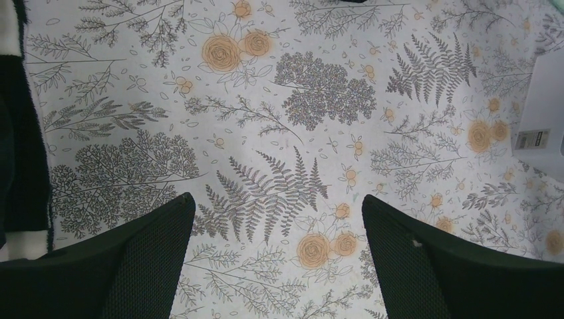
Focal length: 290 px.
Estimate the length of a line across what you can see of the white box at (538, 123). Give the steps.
Physical span: about 17.2 cm
Edge pixels: (538, 58), (538, 168)
Span in pixels = 168 - 58 = 110 px
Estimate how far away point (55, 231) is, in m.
0.252
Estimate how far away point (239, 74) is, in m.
0.304
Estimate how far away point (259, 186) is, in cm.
30.7
